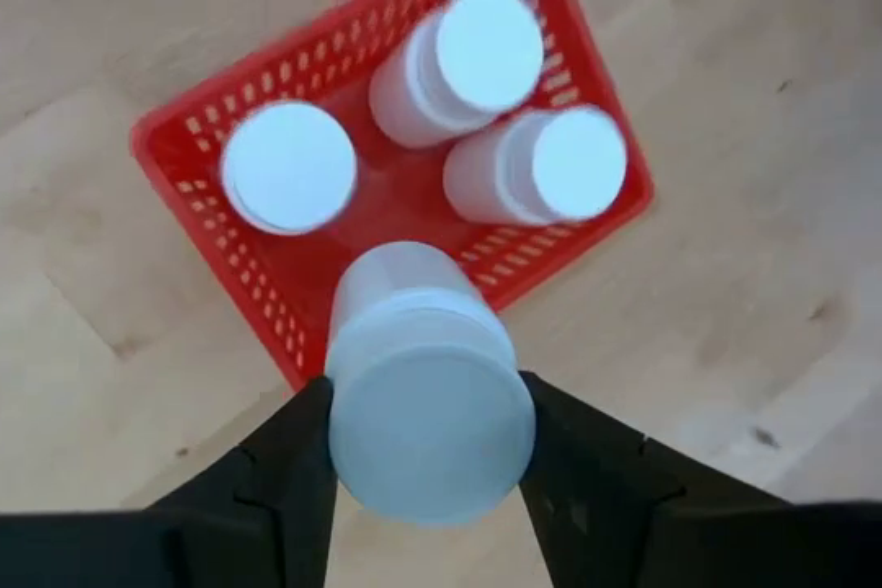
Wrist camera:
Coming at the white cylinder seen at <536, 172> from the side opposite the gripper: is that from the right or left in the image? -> right
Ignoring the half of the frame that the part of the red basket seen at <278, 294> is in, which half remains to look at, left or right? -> right
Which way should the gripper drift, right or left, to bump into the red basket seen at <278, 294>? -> left
